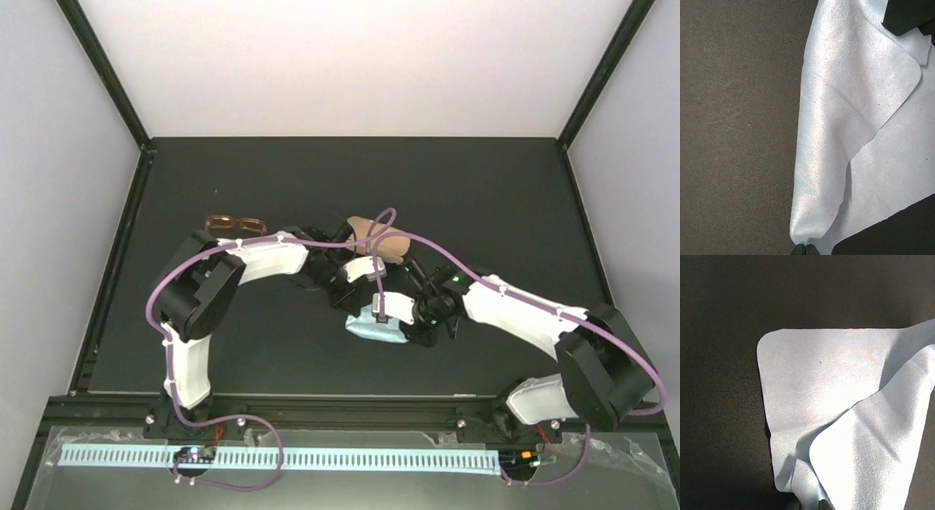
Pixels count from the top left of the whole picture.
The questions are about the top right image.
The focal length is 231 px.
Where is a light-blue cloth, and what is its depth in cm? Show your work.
Location: (908, 160)
Endpoints: (807, 42), (902, 209)
Apparent size = sqrt((902 - 807)**2 + (209 - 42)**2) = 192 px
Real size ~ 10.5 cm
Distance = focal length * real size / apparent size = 231 * 10.5 / 192 = 12.6 cm
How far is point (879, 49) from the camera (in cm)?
12.2
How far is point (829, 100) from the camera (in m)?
0.115
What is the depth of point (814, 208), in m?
0.112
